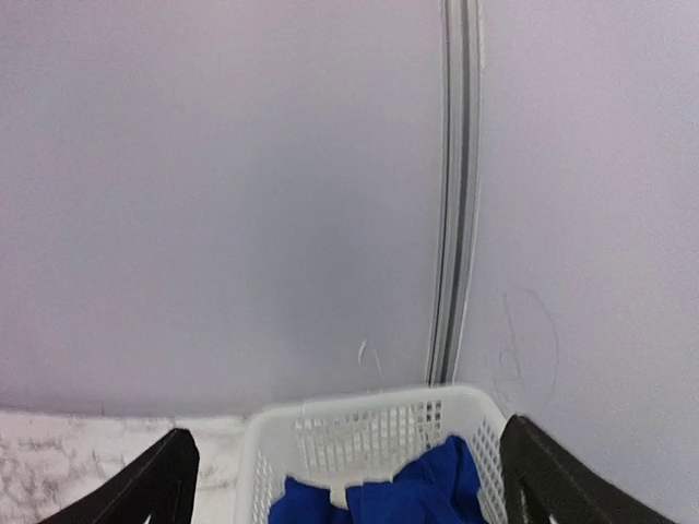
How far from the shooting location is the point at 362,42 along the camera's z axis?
350mm

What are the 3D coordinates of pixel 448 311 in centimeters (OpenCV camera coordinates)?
(14.1, 6.9, 47.8)

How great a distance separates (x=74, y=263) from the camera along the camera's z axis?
40.4 cm

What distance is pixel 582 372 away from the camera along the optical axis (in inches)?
9.38

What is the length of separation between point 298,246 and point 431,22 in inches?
11.70

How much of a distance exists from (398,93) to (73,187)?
0.392 m

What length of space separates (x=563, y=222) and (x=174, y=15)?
1.379ft

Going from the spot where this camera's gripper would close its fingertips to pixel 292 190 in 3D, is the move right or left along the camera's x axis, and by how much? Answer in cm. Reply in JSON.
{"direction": "left", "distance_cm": 5.4}

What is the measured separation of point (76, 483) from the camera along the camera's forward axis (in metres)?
0.342

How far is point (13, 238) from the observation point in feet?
1.234

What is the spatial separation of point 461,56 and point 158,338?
1.667ft

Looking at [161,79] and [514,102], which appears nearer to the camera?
[514,102]

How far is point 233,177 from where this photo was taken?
0.392 metres

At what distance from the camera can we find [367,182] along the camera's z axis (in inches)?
16.27

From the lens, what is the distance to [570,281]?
255mm

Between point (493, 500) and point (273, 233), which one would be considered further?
point (273, 233)

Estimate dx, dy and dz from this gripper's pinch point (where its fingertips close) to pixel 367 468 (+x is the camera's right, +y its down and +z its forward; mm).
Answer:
(31, 195, 303)

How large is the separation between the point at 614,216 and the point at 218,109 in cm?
37.0

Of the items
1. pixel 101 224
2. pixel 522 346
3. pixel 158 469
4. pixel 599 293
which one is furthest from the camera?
pixel 101 224

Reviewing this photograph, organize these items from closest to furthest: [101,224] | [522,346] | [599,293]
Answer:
1. [599,293]
2. [522,346]
3. [101,224]

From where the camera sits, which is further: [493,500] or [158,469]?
[493,500]

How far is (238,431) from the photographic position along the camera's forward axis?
455mm

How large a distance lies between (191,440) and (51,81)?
0.447 metres

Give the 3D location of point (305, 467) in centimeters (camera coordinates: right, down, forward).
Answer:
(-4.1, 23.9, 38.7)

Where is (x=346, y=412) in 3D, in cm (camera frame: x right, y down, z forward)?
(0.7, 16.6, 38.7)

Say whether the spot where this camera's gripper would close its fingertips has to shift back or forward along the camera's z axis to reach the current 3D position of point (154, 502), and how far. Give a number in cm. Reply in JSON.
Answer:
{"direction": "back", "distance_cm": 2.0}

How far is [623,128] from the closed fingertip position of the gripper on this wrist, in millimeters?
238
